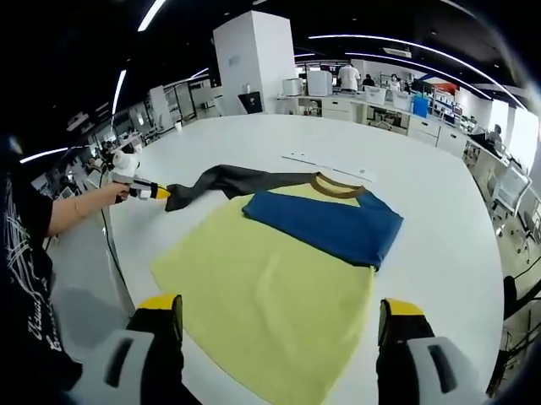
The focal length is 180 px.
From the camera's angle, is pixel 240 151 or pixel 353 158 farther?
pixel 240 151

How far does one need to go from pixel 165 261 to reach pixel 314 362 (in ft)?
1.022

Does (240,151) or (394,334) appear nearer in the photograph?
(394,334)

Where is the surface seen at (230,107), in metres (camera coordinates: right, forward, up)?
(-0.856, 2.642, 1.935)

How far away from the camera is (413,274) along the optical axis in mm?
218

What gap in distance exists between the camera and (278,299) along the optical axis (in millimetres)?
229

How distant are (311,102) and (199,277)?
371.2 centimetres

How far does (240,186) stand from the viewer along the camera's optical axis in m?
0.430

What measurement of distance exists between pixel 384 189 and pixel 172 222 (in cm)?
53.0

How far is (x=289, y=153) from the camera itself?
57.4 cm

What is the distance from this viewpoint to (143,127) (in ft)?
13.213

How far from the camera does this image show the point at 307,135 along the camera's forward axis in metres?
0.702

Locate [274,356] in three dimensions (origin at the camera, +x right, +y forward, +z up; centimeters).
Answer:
(-0.5, 16.9, -17.3)

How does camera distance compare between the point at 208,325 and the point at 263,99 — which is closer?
the point at 208,325

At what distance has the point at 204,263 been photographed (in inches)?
11.20

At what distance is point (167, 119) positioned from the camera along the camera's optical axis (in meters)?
4.348

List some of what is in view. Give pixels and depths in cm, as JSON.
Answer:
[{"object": "blue sleeve", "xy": [325, 224], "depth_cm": 31.7}, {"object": "garment", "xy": [270, 287], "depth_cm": 24.4}, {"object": "brown collar", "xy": [336, 186], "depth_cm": 40.4}, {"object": "thin pale strip", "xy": [330, 166], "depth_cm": 48.2}]

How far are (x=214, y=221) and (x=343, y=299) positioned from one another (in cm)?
28.9
